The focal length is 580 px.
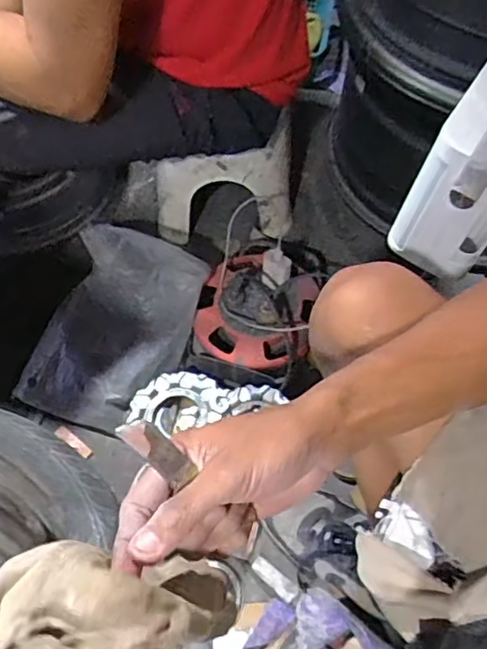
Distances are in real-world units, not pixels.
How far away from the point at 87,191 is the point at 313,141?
19.21 inches

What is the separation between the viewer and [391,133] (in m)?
0.86

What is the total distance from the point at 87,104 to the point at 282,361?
16.34 inches

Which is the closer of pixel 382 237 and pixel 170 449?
pixel 170 449

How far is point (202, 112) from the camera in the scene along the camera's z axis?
0.72 metres

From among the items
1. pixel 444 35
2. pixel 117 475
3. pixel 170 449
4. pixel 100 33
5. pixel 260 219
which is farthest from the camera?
pixel 260 219

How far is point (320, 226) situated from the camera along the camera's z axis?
3.413ft

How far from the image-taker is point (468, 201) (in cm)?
54.7

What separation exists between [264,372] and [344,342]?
392 millimetres

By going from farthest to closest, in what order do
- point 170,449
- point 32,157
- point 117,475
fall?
point 117,475 > point 32,157 > point 170,449

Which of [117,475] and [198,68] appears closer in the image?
[198,68]

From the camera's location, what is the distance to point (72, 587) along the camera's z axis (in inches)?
10.69

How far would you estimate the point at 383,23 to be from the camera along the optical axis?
2.493ft

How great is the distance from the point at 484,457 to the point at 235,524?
0.766 feet

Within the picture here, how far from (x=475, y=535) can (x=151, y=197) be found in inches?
32.15

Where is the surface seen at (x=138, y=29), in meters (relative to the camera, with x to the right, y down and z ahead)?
(-0.110, -0.310, 0.639)

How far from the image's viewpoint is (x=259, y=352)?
0.85 meters

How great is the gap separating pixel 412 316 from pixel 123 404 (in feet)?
1.69

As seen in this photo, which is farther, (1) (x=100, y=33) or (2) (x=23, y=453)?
(2) (x=23, y=453)

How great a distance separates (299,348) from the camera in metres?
0.82

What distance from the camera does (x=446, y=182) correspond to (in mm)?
552

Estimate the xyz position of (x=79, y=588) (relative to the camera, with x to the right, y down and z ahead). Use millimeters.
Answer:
(-79, 127, 271)

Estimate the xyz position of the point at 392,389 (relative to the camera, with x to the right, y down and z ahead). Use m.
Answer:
(0.097, 0.043, 0.372)
